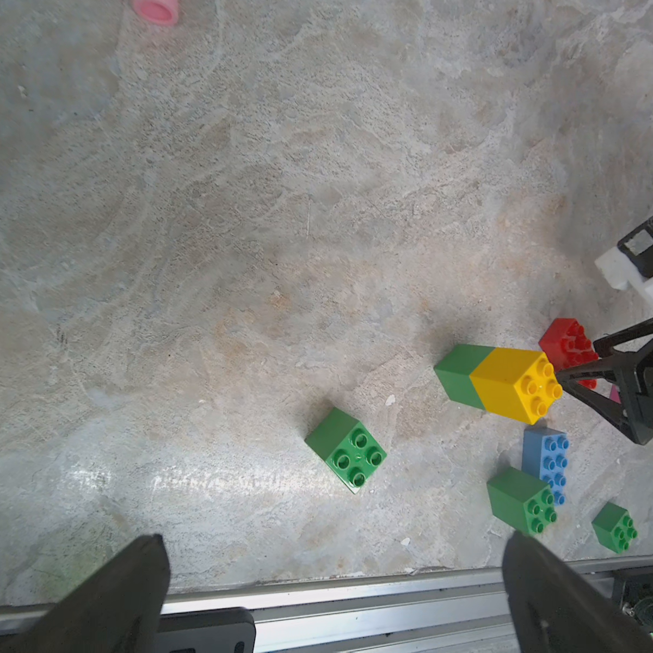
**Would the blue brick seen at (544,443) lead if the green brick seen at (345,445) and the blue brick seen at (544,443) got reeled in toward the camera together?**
no

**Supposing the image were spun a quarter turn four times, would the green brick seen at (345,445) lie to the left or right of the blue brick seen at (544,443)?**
left

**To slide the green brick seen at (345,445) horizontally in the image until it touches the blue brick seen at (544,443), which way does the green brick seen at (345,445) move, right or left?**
right

